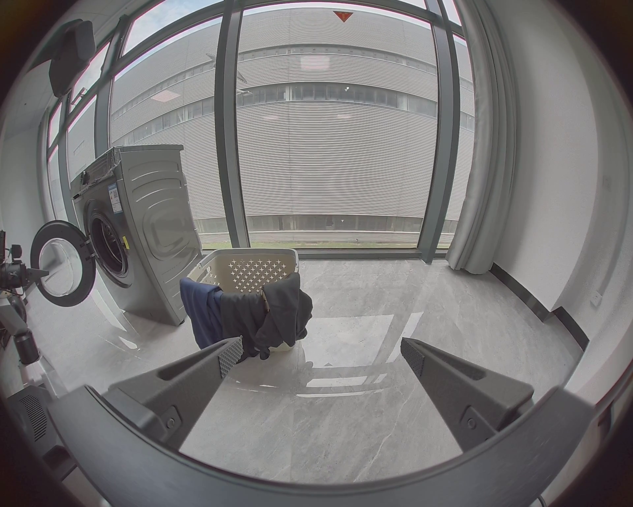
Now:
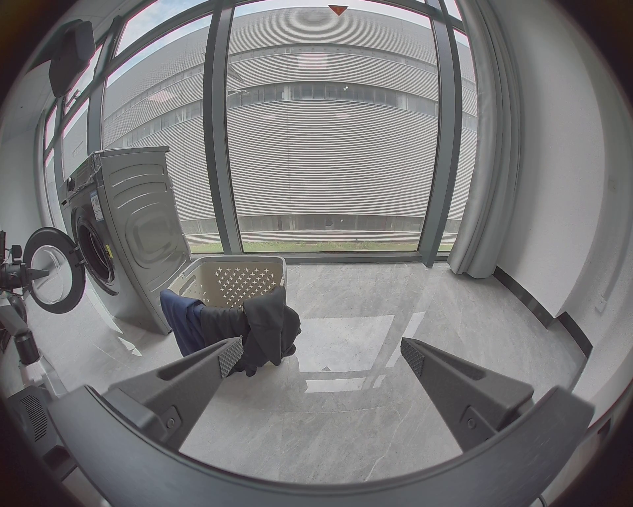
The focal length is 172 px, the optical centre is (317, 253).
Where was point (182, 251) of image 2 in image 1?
[193, 246]
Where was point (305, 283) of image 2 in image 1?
[311, 277]
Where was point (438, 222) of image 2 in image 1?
[437, 221]
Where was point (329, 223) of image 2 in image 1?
[333, 220]
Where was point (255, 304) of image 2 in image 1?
[274, 287]
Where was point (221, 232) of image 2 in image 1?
[230, 229]
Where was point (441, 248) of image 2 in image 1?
[440, 245]
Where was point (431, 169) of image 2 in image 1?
[429, 169]
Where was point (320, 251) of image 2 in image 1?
[324, 248]
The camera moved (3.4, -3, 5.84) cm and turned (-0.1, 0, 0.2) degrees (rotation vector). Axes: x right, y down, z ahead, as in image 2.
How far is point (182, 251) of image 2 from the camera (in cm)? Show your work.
Match in image 1: (193, 246)
Lens distortion: too large to triangulate
Depth ≈ 76.8 cm
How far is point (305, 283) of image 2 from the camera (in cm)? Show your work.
Match in image 1: (311, 277)
Lens distortion: small
Corrected for the turn = (311, 277) rotated by (0.1, 0, -0.2) degrees = (311, 277)
Disparity in x = 311 - 305 = 6 px, too small to triangulate
Depth ≈ 104.3 cm
